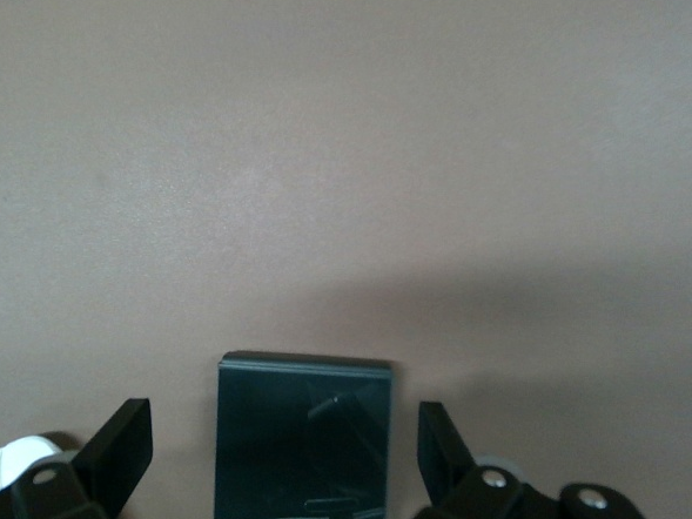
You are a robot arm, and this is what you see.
Is the phone at (x=306, y=439) within a radius of 2 centimetres around the gripper fingertips? (Y/N)
Answer:
N.
